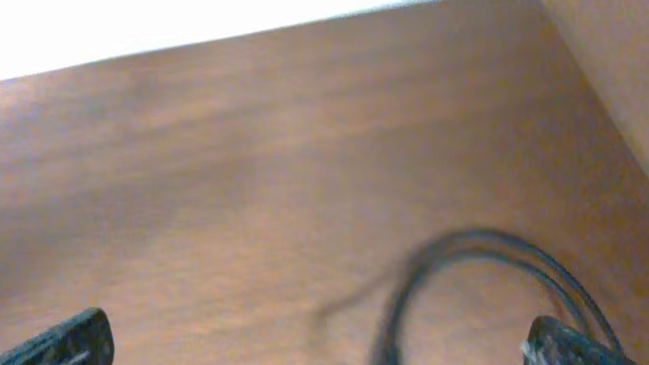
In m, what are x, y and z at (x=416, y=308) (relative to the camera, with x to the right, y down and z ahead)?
(0.070, 0.096, 0.324)

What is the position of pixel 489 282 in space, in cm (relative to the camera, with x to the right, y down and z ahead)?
(12.8, 7.8, 33.2)

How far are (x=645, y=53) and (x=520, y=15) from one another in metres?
0.133

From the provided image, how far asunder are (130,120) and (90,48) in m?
0.090

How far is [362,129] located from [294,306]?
168 mm

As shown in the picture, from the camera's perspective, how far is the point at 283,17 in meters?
0.440

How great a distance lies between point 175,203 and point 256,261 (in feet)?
0.288

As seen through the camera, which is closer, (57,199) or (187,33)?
(57,199)

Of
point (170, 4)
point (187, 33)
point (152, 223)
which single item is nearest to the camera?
point (152, 223)

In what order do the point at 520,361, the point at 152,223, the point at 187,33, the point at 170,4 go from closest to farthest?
the point at 520,361
the point at 152,223
the point at 170,4
the point at 187,33

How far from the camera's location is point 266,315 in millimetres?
324

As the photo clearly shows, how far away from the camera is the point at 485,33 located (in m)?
0.438

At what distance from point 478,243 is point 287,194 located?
16.2 cm

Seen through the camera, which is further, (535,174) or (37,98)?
(37,98)

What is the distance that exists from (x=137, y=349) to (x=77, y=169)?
0.564ft

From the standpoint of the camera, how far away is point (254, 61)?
0.428 m

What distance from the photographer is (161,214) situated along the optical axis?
36.1 centimetres

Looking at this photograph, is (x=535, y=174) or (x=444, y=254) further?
(x=535, y=174)

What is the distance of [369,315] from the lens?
323 mm

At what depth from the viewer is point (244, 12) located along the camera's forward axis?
0.422 m

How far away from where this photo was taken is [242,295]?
1.084 ft

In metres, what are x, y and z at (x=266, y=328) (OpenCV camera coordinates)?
(-0.044, 0.110, 0.320)

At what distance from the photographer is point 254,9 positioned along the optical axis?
1.390ft
